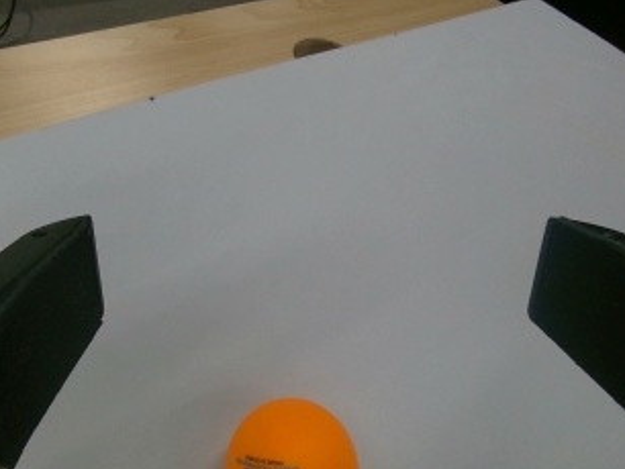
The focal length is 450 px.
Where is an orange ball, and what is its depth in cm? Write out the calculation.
Pixel: (293, 439)
Edges: (233, 434), (348, 434)
Size in pixels = 348 - 233 = 115 px
Physical size ~ 3.4 cm
Depth = focal length * physical size / size in pixels = 450 * 3.4 / 115 = 13.3 cm
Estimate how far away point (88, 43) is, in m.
0.30
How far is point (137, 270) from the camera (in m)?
0.19
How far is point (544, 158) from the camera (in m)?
0.28
